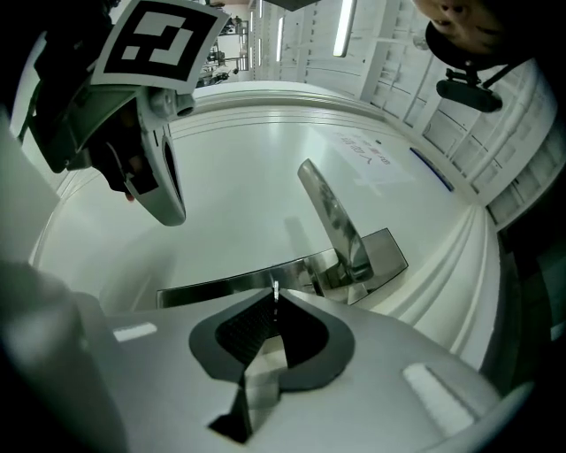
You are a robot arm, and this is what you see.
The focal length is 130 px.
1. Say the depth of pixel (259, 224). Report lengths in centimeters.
17.4
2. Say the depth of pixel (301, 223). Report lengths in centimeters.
18.0
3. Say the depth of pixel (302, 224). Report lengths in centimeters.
17.9
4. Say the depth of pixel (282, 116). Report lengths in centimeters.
44.1
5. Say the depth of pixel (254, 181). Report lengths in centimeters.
21.9
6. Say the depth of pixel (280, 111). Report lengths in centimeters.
47.8
